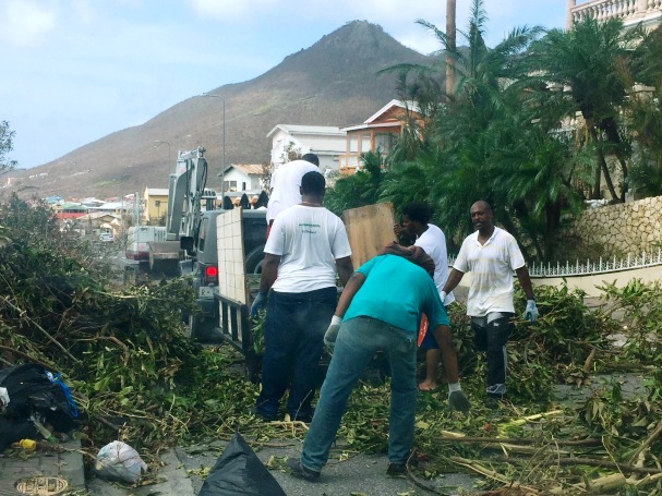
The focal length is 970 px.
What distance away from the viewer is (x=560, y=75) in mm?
19435

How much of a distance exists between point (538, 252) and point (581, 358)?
1022 centimetres

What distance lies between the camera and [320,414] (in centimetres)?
571

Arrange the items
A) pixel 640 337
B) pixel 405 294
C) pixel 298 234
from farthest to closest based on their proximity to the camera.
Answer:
pixel 640 337, pixel 298 234, pixel 405 294

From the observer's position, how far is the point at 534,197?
17592 millimetres

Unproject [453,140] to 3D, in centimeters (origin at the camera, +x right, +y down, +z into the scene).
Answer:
(267, -236, 2123)

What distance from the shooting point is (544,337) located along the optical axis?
29.4ft

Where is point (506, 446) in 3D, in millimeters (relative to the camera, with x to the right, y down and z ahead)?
(1082, 1223, 5992)

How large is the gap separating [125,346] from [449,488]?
316cm

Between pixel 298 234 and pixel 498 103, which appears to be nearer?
pixel 298 234

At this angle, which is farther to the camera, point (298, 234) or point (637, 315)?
point (637, 315)

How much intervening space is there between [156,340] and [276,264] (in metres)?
1.45

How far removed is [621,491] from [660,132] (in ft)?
45.7

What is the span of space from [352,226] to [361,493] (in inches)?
154

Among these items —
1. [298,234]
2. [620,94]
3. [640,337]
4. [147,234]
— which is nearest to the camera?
[298,234]

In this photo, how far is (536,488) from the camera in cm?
501

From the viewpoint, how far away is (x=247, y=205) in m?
19.3

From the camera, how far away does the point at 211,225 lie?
1235 centimetres

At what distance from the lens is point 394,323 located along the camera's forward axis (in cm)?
564

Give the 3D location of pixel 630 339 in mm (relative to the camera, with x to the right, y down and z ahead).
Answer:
(2741, 837, 8889)

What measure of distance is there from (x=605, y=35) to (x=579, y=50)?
0.89 metres

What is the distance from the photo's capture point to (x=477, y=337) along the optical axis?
26.6 ft
